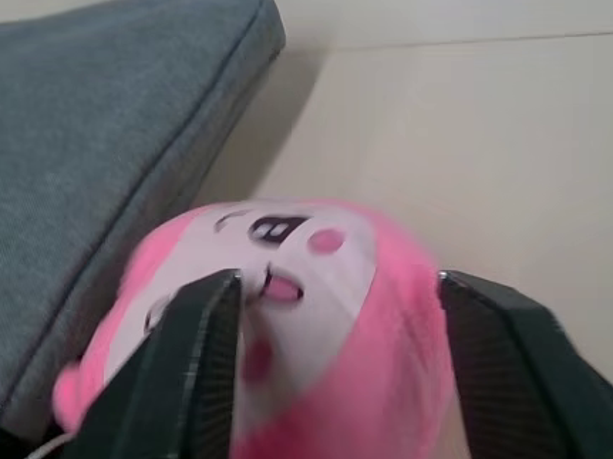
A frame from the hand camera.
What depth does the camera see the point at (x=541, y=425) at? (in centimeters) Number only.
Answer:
6.4
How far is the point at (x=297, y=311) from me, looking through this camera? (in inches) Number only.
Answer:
4.1
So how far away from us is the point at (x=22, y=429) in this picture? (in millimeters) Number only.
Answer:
125
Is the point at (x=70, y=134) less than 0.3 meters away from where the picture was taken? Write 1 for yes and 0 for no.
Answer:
1
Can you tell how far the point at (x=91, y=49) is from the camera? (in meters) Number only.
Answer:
0.217
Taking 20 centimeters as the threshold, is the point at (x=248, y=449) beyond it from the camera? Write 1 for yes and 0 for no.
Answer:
0
